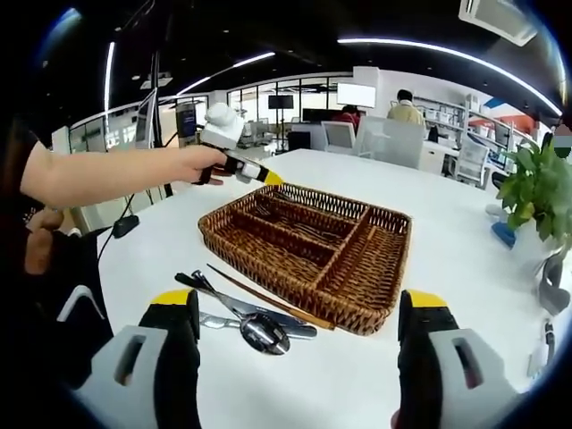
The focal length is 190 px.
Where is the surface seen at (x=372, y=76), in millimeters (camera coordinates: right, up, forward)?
(1948, 3366, 3671)

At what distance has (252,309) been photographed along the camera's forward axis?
22.4cm

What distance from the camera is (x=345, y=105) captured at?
2.562 metres

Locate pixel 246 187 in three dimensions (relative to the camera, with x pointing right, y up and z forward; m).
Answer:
(-0.164, 0.070, 0.612)

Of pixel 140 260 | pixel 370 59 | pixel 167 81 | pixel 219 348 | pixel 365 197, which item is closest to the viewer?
pixel 219 348

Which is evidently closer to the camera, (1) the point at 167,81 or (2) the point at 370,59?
(2) the point at 370,59

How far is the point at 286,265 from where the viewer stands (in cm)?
29.4

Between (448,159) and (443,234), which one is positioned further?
(448,159)

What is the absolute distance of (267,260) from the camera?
0.999ft

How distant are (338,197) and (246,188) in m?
0.319

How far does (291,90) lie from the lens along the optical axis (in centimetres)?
496.9

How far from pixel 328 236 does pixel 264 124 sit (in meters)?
5.386

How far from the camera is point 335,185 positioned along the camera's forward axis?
61.7cm

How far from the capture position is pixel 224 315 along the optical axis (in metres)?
0.213

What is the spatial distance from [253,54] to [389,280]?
4.942m

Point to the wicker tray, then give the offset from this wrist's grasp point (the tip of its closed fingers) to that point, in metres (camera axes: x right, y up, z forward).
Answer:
(308, 264), offset (0.010, -0.035, 0.169)

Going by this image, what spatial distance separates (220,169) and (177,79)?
601.3 cm

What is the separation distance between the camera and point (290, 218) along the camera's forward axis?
0.412 meters
